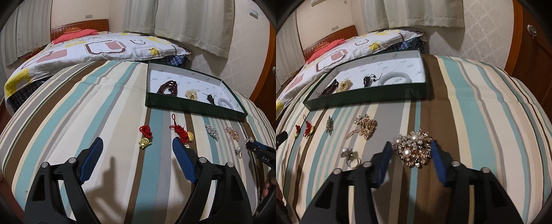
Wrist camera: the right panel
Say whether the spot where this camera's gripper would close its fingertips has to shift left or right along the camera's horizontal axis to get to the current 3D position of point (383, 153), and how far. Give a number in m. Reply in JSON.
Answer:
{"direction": "left", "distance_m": 0.026}

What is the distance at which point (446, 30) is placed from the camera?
551 millimetres

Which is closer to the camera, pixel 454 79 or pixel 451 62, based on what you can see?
pixel 454 79

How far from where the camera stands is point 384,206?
0.080 metres

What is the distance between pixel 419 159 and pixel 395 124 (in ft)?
0.203

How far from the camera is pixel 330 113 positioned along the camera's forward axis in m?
0.177

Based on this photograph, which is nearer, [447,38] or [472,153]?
[472,153]

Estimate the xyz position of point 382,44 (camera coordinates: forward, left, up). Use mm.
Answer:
(599, 197, 518)

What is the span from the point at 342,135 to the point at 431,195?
15.1cm

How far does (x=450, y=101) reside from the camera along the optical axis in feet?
0.547

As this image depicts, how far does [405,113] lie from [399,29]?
1069 mm

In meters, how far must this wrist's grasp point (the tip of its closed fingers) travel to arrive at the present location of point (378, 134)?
0.049

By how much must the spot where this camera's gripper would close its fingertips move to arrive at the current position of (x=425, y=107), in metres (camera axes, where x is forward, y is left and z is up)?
(0.035, -0.023, 0.053)

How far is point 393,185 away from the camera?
0.097m

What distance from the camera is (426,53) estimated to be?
856mm

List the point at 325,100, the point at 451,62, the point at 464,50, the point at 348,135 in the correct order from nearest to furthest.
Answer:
1. the point at 348,135
2. the point at 325,100
3. the point at 451,62
4. the point at 464,50

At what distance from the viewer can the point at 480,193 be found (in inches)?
1.77

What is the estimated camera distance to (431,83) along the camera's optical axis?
20.2 cm

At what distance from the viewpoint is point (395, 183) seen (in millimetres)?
98

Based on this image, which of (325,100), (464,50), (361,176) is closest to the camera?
(361,176)

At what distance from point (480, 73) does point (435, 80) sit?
0.150m

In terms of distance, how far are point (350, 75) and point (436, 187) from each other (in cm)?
35.3

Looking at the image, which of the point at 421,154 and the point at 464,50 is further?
the point at 464,50

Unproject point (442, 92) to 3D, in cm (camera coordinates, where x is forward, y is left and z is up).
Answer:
(18.2, -5.8, 4.6)

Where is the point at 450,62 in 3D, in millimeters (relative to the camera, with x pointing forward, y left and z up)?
(261, -114, 163)

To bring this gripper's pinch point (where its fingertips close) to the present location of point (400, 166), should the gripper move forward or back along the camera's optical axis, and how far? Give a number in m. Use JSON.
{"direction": "back", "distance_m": 0.019}

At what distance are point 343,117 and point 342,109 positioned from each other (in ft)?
0.077
